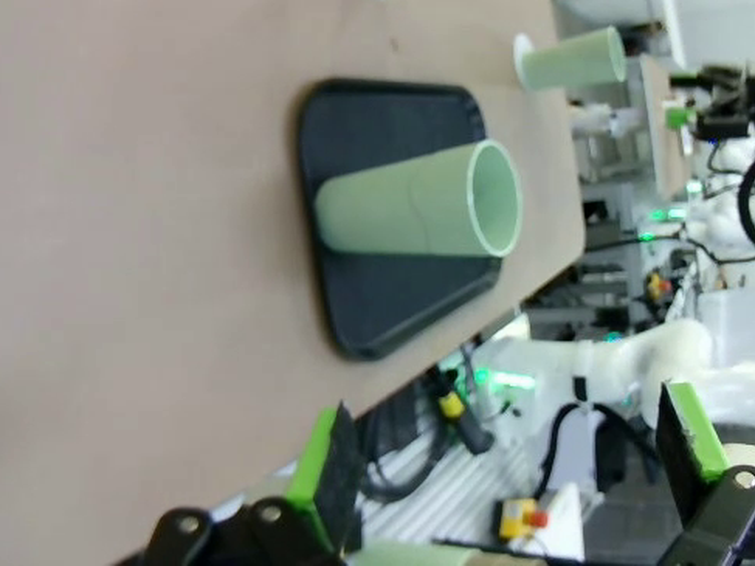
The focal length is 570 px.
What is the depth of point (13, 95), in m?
0.252
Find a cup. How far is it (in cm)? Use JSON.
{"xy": [448, 202], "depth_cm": 39.0}
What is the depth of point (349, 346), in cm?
49.2
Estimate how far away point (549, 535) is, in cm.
104.5
